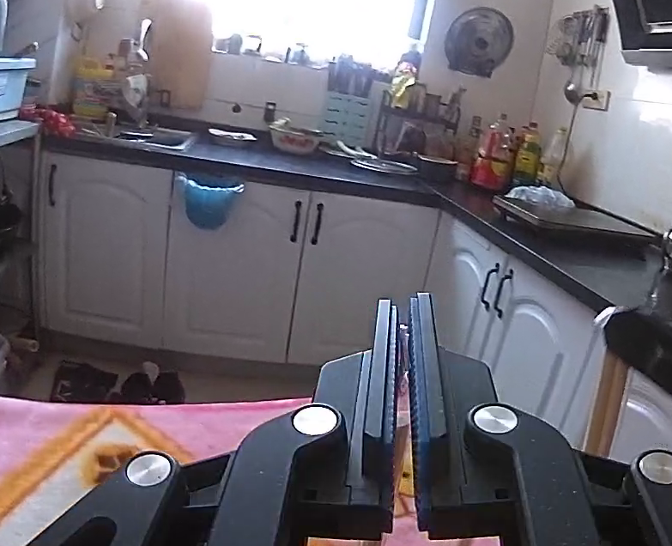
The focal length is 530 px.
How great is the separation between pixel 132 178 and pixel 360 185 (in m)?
0.682

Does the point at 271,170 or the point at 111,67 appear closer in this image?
the point at 271,170

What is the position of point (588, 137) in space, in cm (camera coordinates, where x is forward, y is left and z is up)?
(174.5, -92.6, 48.1)

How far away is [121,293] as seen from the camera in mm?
1573

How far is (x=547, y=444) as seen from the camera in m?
0.074

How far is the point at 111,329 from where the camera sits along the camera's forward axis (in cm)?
161.2

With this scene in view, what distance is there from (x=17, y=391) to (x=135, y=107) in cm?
99.8

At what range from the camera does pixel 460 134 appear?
2012mm

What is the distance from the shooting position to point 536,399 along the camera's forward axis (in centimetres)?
106.8

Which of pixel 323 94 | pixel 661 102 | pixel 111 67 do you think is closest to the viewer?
pixel 661 102

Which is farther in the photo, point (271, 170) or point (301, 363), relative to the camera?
point (301, 363)

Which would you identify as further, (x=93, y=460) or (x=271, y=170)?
(x=271, y=170)

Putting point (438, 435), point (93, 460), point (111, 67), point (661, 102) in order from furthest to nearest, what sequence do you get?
point (111, 67), point (661, 102), point (93, 460), point (438, 435)

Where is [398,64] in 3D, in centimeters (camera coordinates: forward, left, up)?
(200.2, -24.4, 83.3)

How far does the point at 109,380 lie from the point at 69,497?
1162mm

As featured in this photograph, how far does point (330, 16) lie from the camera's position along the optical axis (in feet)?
6.497

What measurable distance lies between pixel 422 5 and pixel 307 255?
1215mm

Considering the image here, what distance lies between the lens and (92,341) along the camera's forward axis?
63.22 inches

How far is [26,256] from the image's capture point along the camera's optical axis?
136.7 cm

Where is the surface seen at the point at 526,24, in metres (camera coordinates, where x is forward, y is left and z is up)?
(1.985, -0.810, 1.055)

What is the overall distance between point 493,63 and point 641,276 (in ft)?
4.351

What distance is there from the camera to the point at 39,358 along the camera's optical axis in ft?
4.874

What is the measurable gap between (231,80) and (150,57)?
0.336m
